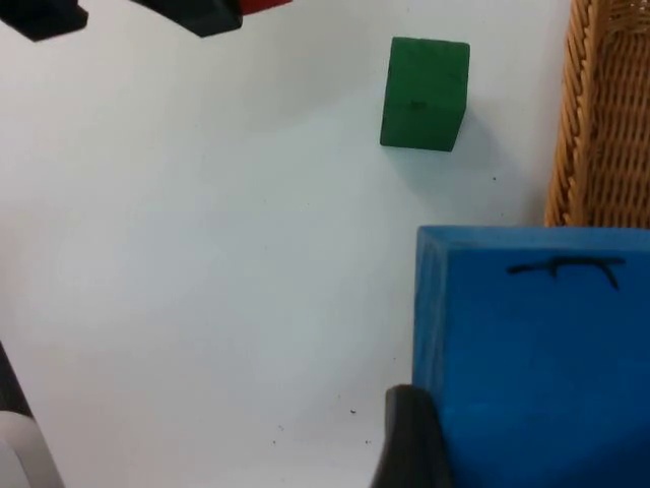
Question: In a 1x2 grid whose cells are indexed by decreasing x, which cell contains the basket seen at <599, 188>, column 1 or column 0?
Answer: column 0

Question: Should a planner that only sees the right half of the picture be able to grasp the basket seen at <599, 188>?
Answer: yes

